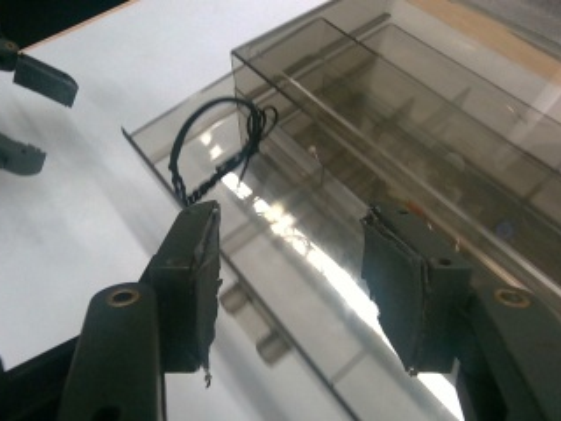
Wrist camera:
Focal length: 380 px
From the camera's viewpoint, the closer of the spot at pixel (198, 328) and the spot at pixel (146, 248) is the spot at pixel (198, 328).
From the camera's viewpoint, the closer of the spot at pixel (4, 197) and the spot at pixel (65, 64) is the spot at pixel (4, 197).
From the camera's viewpoint, the closer of the spot at pixel (186, 353) and the spot at pixel (239, 179) is the spot at pixel (186, 353).
Along the camera's viewing axis, the spot at pixel (262, 188) is 283 mm out.
